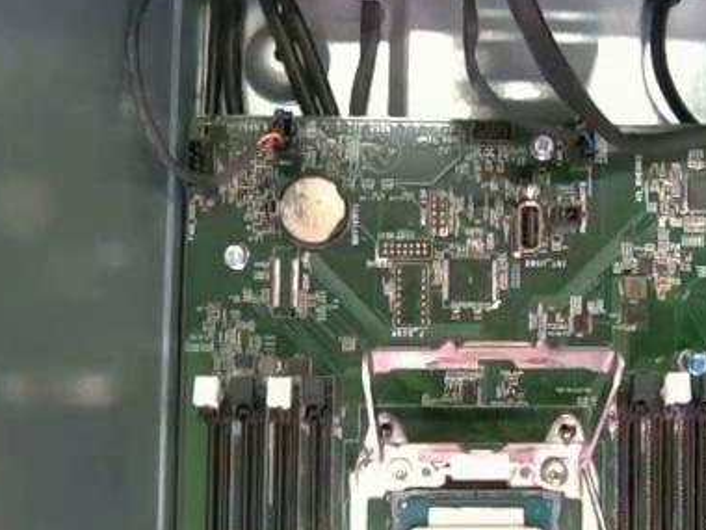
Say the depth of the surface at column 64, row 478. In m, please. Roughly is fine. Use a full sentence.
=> Measured from the camera, the surface at column 64, row 478 is 0.17 m away.
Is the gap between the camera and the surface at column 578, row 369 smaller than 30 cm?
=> Yes.
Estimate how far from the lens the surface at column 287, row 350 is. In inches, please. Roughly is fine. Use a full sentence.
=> The z-distance from the camera to the surface at column 287, row 350 is 9 in.
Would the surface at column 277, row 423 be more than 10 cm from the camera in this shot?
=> Yes.
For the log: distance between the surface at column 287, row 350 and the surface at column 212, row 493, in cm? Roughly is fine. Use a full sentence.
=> The straight-line distance between the surface at column 287, row 350 and the surface at column 212, row 493 is 5 cm.
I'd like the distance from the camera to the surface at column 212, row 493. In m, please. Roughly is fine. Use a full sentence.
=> Seen from the camera, the surface at column 212, row 493 lies at a depth of 0.22 m.
